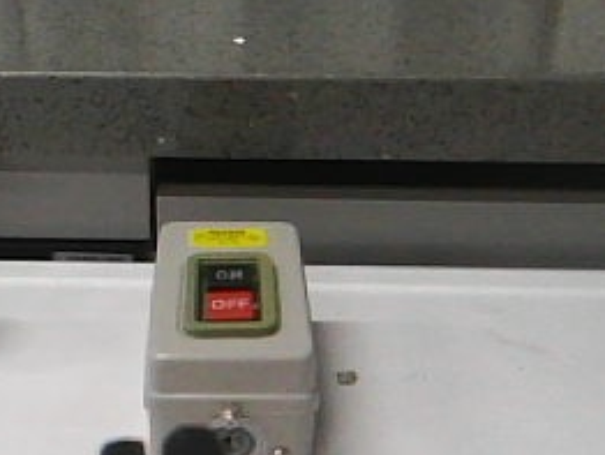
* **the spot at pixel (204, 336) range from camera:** 38.7cm
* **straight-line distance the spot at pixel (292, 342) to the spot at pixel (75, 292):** 15.6cm
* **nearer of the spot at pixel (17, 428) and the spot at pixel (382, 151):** the spot at pixel (17, 428)
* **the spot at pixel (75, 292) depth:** 50.6cm
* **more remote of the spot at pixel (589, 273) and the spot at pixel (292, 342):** the spot at pixel (589, 273)
